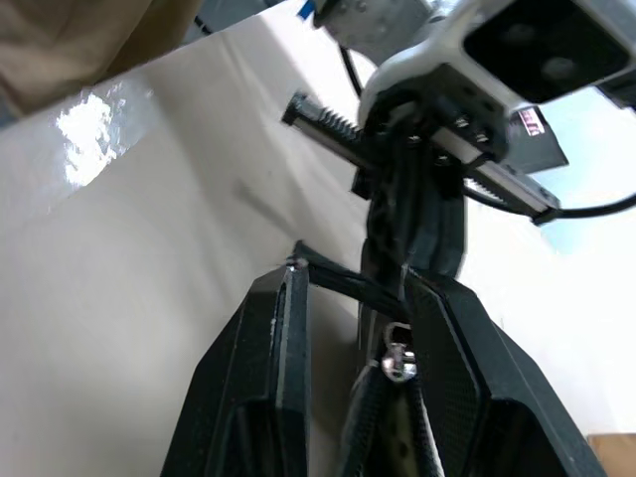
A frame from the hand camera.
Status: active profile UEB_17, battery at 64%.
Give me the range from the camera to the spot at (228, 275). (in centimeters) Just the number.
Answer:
17.7
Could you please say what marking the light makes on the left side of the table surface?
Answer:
A bright, glossy white glare patch.
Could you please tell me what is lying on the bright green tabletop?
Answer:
The tabletop is whitish, not bright green.
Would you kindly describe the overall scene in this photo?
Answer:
Dark gripper fingers reach in from the bottom of the view, with a black zippered item between them. Beyond them is a pale, glossy table surface, and another piece of robotic equipment in white, grey and black is at the upper right. Something tan or brown is visible in the top left corner.
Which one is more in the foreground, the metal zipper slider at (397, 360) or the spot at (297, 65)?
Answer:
metal zipper slider at (397, 360)
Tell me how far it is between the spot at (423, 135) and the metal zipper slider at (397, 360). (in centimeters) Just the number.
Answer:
8.1
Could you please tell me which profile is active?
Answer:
UEB_17
